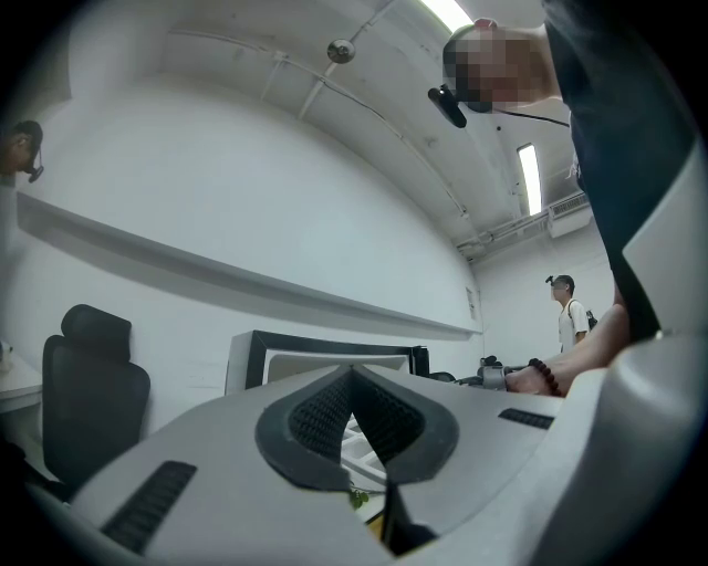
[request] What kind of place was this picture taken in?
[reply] It was taken indoors, in a white-walled room that looks like an office or a workspace.
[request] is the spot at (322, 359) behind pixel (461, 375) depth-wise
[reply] No
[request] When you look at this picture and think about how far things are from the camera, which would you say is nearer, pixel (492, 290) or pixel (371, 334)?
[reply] The nearer one is pixel (371, 334).
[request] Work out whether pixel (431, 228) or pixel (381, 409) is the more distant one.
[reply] I think pixel (431, 228).
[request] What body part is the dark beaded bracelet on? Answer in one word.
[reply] Wrist
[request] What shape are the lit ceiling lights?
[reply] They are long, narrow rectangles.
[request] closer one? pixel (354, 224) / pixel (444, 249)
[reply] Should be pixel (354, 224).
